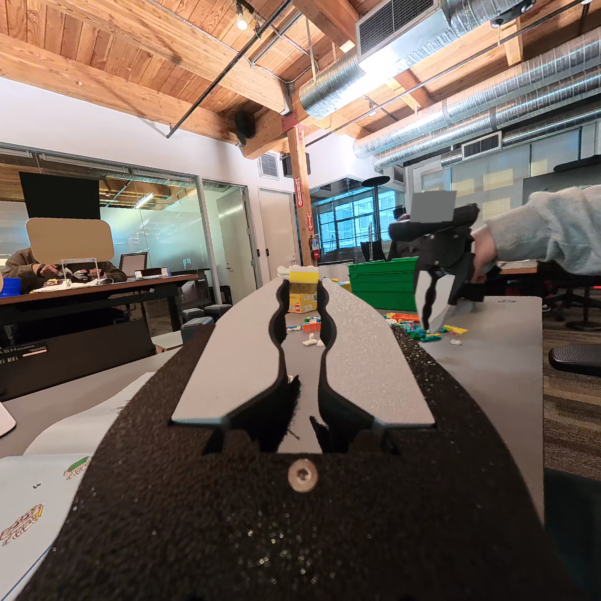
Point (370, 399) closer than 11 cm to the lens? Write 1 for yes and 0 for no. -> 1
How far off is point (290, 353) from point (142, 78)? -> 458 cm.
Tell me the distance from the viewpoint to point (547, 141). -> 482 cm.
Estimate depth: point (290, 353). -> 44 cm.
